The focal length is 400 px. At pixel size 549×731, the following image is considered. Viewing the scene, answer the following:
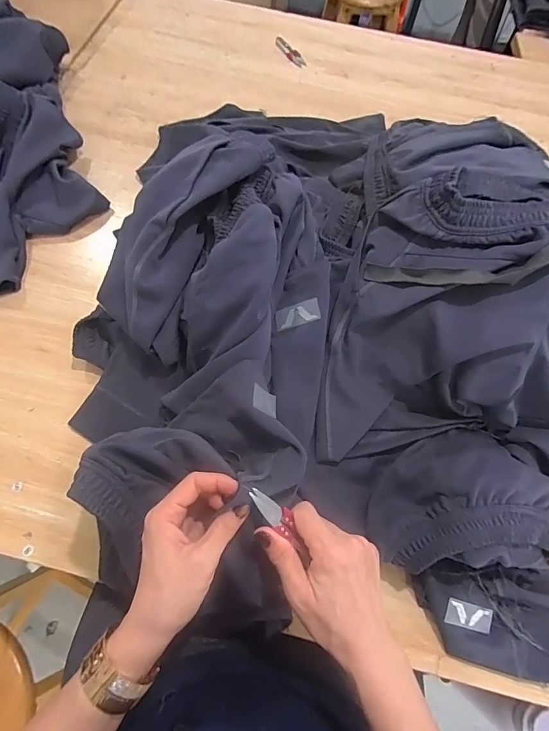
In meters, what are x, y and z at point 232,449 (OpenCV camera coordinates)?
(-0.045, 0.091, 0.428)

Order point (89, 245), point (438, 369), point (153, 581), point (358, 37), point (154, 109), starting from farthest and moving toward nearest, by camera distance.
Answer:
1. point (358, 37)
2. point (154, 109)
3. point (89, 245)
4. point (438, 369)
5. point (153, 581)

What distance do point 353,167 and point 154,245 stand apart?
32.0 cm

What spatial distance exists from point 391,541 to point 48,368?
0.48 metres

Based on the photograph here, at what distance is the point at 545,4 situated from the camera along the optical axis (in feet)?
3.10

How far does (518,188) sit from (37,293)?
649 mm

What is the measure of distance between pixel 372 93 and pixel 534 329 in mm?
659

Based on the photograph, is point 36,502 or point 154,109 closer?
point 36,502

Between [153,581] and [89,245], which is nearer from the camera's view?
[153,581]

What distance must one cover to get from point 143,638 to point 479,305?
41.6 centimetres

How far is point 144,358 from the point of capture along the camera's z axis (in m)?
0.50

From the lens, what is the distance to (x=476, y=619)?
42.0 centimetres

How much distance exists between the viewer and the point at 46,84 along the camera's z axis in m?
0.73

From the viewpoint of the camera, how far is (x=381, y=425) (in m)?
0.47

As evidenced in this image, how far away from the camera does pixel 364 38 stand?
90.0 centimetres

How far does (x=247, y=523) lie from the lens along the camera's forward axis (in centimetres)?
32.7

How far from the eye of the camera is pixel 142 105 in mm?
763

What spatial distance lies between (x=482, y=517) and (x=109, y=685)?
1.135 feet

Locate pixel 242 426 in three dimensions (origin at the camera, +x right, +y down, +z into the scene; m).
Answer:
(-0.034, 0.065, 0.425)

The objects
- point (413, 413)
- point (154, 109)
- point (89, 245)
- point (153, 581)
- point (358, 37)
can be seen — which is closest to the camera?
point (153, 581)

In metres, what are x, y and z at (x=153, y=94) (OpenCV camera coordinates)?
(-0.236, -0.530, 0.779)

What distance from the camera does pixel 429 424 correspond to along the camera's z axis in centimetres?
46.8
